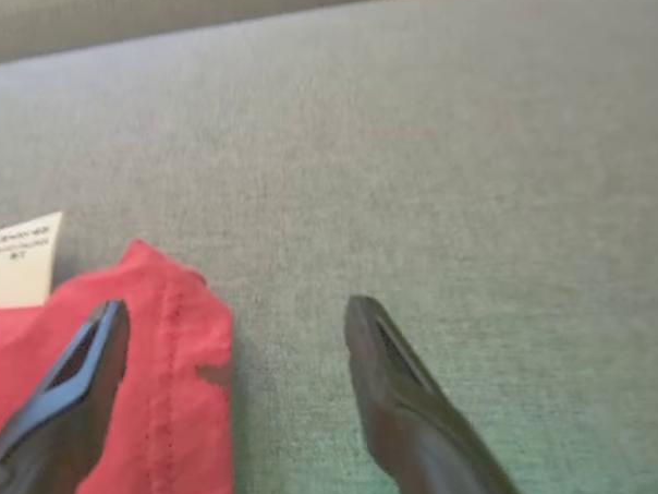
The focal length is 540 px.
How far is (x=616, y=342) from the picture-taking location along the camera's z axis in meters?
0.140

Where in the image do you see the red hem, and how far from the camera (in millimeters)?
[172,446], 106 millimeters

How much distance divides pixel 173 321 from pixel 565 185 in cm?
12.4

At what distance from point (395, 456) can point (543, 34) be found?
0.711ft

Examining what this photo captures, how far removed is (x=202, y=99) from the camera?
0.725 feet

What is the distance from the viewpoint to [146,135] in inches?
8.02

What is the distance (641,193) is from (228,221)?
0.399 ft

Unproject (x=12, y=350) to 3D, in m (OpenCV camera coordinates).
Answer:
(-0.077, 0.025, 0.119)

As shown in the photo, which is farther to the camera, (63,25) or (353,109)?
(63,25)

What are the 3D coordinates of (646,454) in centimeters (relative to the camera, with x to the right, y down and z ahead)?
(6.6, 4.4, 12.3)

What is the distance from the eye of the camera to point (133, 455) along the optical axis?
0.343 feet

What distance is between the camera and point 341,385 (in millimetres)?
132

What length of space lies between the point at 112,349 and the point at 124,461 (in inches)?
1.10

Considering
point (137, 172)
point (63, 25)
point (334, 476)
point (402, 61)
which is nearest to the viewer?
point (334, 476)

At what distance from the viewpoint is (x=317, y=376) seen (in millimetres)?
133

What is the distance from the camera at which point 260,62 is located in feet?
0.792

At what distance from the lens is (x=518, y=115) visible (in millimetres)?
203

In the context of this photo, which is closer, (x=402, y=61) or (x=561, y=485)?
(x=561, y=485)
